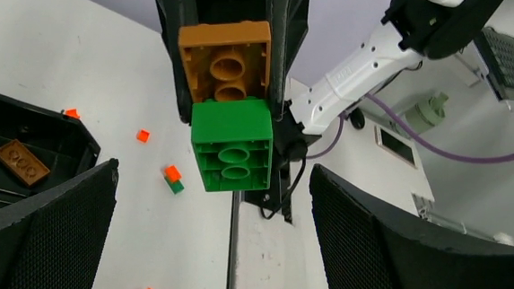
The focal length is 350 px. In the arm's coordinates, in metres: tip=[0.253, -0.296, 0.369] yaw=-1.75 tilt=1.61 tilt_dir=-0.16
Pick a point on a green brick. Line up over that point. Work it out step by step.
Green brick: at (231, 146)
Going straight down, the gripper lands at: (211, 168)
Error right in the picture ≈ 0.001 m
Error up in the picture ≈ 0.001 m
Picture right, in the arm's axes = (cos(yaw), sin(yaw)) = (cos(-1.75), sin(-1.75)) = (-0.178, -0.984)
Picture up, in the arm's axes = (-sin(yaw), cos(yaw)) = (0.984, -0.178)
Move = error right * picture right + error up * picture up = 0.001 * (-0.178, -0.984) + 0.001 * (0.984, -0.178) = (0.001, -0.001) m
Target = tip + move = (0.253, -0.296) + (0.001, -0.001) = (0.254, -0.297) m
Length of the move = sqrt(0.001^2 + (-0.001)^2) = 0.001 m
Lined up before the move (within 0.02 m)? 0.001 < 0.02, so yes
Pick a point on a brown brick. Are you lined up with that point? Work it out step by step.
Brown brick: at (224, 65)
Going straight down, the gripper lands at: (211, 168)
Error right in the picture ≈ -0.012 m (measured in the arm's xy plane; from this camera angle, the point appears right of the landing spot)
Error up in the picture ≈ 0.023 m
Picture right, in the arm's axes = (cos(yaw), sin(yaw)) = (cos(-1.75), sin(-1.75)) = (-0.178, -0.984)
Picture up, in the arm's axes = (-sin(yaw), cos(yaw)) = (0.984, -0.178)
Move = error right * picture right + error up * picture up = -0.012 * (-0.178, -0.984) + 0.023 * (0.984, -0.178) = (0.025, 0.008) m
Target = tip + move = (0.253, -0.296) + (0.025, 0.008) = (0.278, -0.288) m
Length of the move = sqrt(0.025^2 + 0.008^2) = 0.026 m
Lined up (within 0.02 m)? 0.026 >= 0.02, so no
